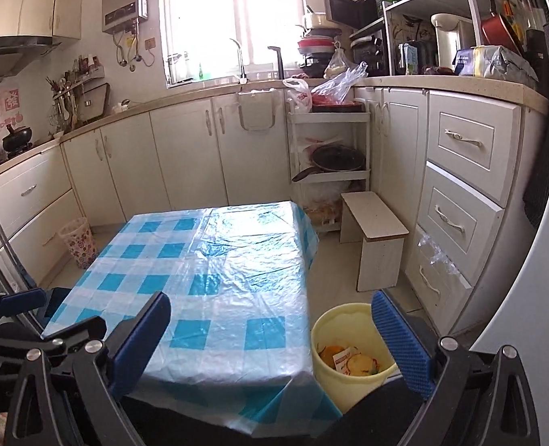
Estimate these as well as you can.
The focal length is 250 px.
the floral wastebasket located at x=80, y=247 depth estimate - 42.9 inches.
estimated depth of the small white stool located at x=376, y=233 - 31.4 inches.
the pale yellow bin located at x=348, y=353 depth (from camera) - 21.8 inches.
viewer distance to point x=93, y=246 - 46.9 inches.
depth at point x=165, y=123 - 46.3 inches.
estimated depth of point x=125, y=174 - 51.0 inches.
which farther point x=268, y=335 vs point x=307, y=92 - Point x=307, y=92.
